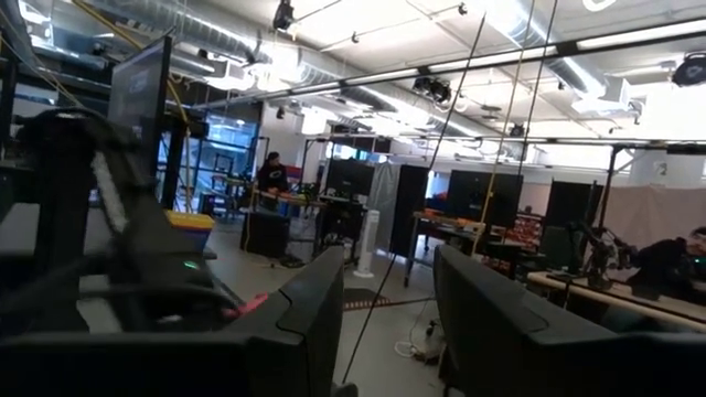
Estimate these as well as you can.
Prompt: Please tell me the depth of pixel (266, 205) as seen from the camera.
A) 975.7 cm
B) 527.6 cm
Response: B)

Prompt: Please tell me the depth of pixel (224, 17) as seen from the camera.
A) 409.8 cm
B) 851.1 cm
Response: A)

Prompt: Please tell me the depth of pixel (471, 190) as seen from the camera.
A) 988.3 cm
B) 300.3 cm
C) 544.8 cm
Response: B)

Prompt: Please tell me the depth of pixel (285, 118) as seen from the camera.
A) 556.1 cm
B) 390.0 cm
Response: A)

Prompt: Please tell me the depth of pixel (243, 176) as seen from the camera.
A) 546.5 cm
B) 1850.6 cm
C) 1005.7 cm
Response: A)

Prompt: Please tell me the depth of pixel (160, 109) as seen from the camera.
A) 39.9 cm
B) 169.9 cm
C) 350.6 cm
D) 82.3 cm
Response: D)

